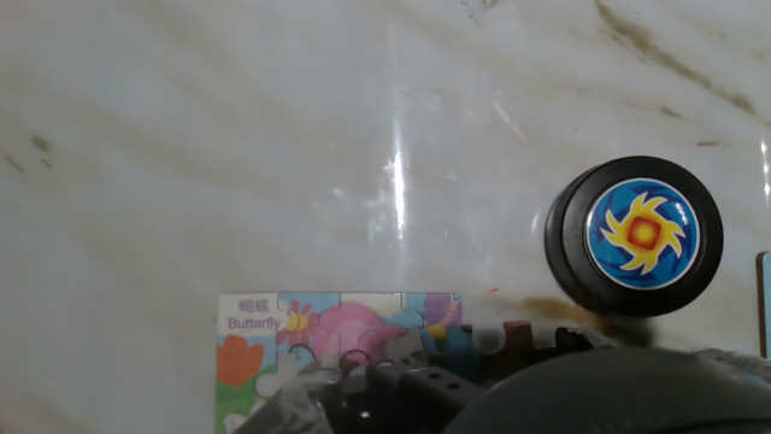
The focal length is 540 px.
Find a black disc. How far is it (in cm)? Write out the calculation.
Position in the image: (633, 240)
Opposite edges: (633, 157), (633, 315)
Apparent size = 315 - 157 = 158 px
True size: about 7.1 cm
Depth = focal length * true size / apparent size = 540 * 7.1 / 158 = 24.3 cm
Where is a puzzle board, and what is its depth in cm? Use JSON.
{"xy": [282, 330], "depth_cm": 27.1}
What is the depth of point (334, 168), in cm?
27.8
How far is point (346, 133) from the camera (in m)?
0.280
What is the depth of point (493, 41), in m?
0.282
